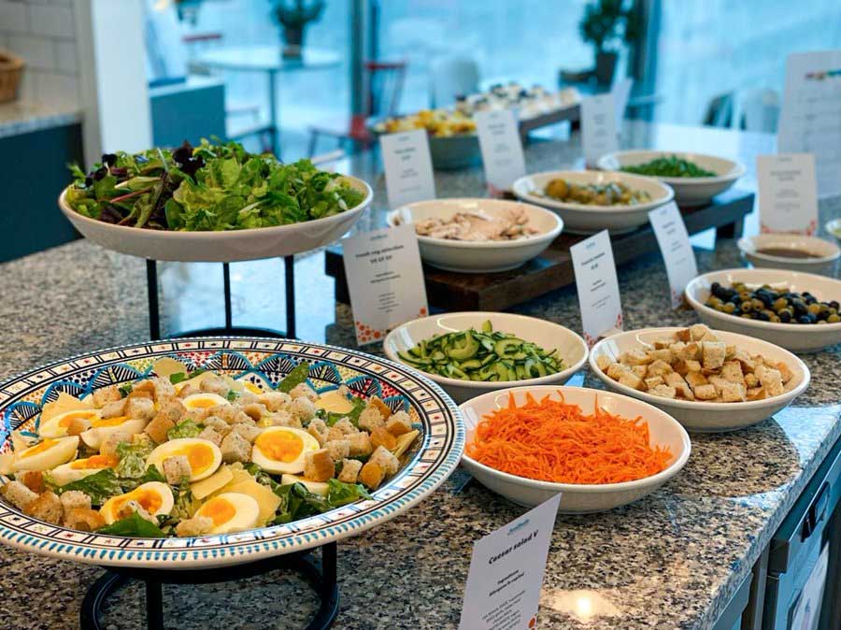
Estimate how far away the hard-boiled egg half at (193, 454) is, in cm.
91.2
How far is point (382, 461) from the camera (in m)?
0.92
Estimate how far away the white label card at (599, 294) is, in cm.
155.7
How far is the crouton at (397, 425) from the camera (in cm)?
97.7
